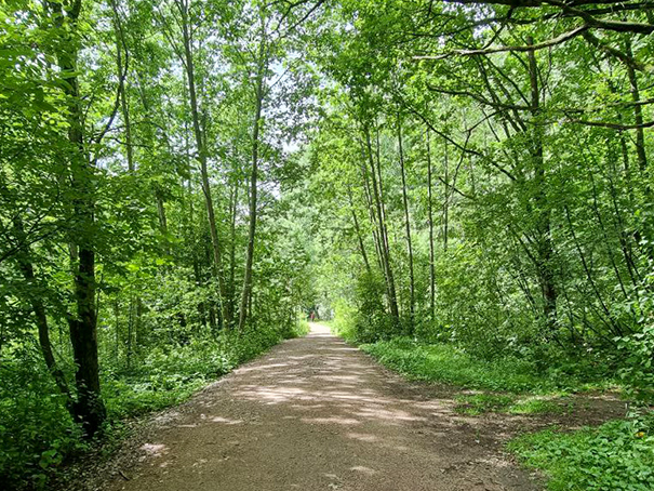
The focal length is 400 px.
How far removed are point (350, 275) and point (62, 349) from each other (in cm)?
2093

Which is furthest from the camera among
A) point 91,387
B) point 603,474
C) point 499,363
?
point 499,363

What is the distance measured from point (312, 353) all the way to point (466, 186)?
8.47 m

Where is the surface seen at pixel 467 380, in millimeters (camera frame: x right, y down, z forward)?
(2794, 2755, 8093)

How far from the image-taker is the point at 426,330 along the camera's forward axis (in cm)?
1452

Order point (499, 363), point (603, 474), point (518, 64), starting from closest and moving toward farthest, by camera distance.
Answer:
point (603, 474), point (499, 363), point (518, 64)

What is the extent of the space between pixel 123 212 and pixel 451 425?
5364 millimetres

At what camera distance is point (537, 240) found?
8.72 meters

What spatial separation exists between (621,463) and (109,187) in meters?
6.19

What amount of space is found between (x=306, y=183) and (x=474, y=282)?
11331 mm

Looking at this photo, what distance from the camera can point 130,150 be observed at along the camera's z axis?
10.5 metres

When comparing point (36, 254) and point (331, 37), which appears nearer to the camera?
point (36, 254)

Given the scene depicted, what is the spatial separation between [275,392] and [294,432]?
2.60 m

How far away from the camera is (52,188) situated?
4.13 m

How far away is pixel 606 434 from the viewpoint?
4.68 metres

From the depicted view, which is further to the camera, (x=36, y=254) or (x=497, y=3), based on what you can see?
(x=497, y=3)

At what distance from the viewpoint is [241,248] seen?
1973 centimetres

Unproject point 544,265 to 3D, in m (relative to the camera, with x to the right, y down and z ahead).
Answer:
(4.38, 0.46, 8.50)

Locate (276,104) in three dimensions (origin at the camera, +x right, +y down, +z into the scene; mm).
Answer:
(-2017, -5257, 15575)

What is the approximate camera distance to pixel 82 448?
4755 mm

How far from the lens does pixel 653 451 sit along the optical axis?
396 centimetres

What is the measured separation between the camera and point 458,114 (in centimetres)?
1636

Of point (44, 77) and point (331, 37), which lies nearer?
point (44, 77)
